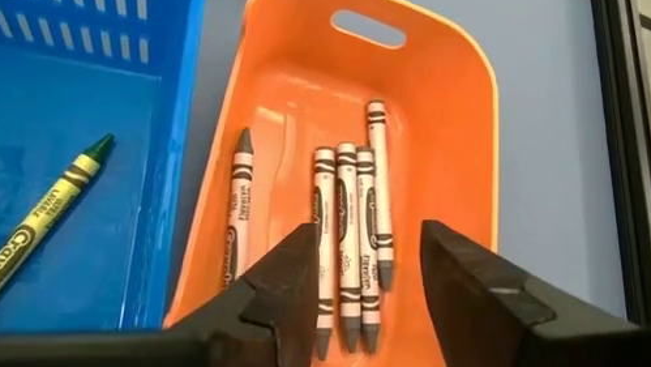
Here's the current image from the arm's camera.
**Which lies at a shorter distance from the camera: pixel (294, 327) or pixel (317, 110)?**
Pixel (294, 327)

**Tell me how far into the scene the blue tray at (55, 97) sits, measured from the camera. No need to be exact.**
17 cm

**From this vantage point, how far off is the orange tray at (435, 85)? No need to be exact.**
19 cm

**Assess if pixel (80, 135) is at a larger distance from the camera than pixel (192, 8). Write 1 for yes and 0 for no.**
1

